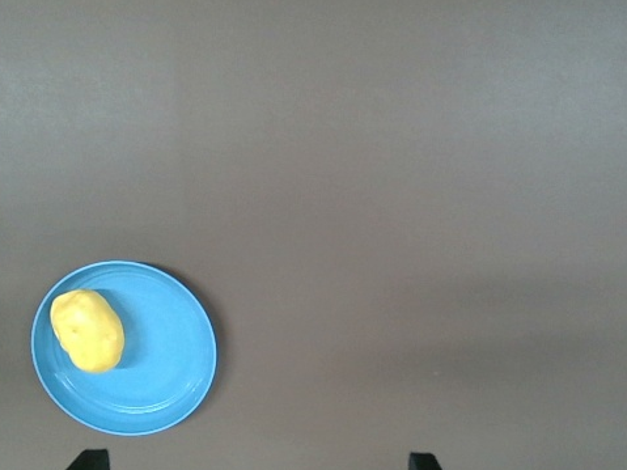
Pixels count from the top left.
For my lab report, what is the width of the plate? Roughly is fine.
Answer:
8 inches
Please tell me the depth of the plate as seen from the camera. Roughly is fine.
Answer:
22 inches
